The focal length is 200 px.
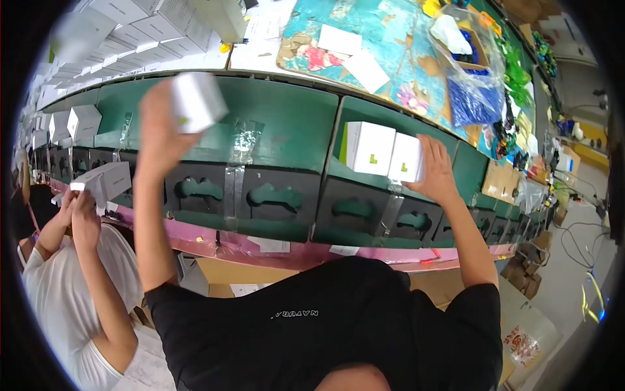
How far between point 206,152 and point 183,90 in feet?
0.782

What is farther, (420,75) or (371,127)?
(420,75)

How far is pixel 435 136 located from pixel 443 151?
0.151 m

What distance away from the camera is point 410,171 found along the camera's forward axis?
396 mm

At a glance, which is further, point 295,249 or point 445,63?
point 295,249

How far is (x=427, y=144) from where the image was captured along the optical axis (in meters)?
0.369

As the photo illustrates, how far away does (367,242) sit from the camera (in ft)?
1.876

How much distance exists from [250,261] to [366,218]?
1.392 feet

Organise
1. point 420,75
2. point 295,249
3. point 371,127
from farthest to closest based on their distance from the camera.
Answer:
point 295,249 → point 420,75 → point 371,127

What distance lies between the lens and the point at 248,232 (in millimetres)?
487

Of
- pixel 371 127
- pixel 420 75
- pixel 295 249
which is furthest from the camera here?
pixel 295 249

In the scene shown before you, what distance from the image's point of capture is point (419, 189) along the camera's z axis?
398 mm

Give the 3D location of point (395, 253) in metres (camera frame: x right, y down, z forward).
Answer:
(0.305, 0.238, 0.731)

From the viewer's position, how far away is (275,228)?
488 mm

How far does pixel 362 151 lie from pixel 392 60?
0.925ft

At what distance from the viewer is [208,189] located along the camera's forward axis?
43.8cm

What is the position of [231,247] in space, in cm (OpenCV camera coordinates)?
(-29.6, 18.7, 62.4)

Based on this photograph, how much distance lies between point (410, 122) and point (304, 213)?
0.369m

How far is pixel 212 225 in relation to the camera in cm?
49.4

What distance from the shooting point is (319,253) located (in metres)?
0.663

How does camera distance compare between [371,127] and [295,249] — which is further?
[295,249]

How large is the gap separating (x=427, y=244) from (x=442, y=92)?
1.593ft

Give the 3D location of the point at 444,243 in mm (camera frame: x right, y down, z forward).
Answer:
(436, 173, 577)
